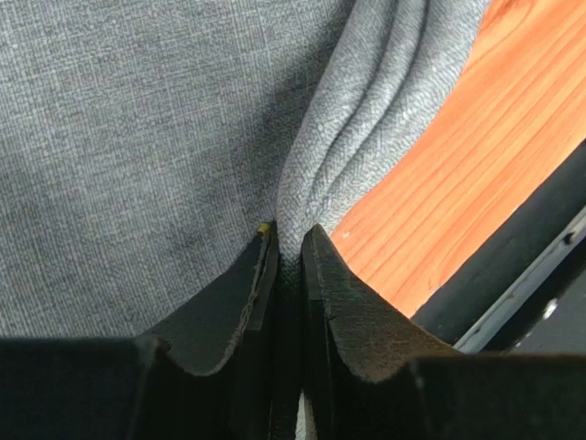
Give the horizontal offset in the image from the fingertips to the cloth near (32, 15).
Approximately 5.8 cm left.
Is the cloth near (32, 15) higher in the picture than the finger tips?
Yes.
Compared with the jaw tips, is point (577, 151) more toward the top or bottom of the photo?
Point (577, 151) is closer to the top edge than the jaw tips.
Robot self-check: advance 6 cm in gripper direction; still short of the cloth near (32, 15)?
No
